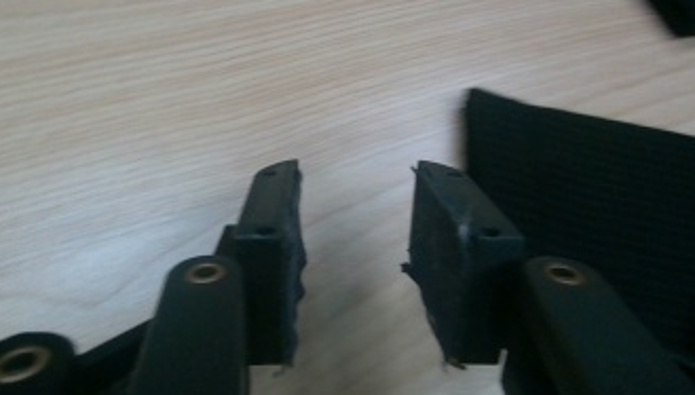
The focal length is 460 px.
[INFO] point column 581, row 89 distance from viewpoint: 16.2 centimetres
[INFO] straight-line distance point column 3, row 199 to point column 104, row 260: 3.5 centimetres
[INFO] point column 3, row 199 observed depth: 11.8 centimetres
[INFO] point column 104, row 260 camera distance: 11.5 centimetres
